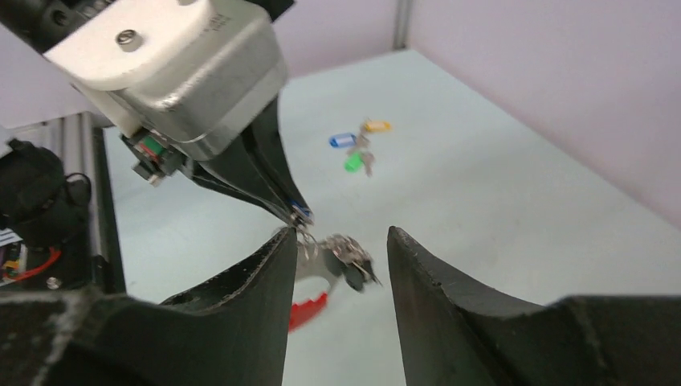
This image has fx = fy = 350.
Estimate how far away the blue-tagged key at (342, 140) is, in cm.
62.2
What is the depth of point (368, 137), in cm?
62.4
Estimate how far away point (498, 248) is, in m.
0.468
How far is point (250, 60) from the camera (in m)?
0.095
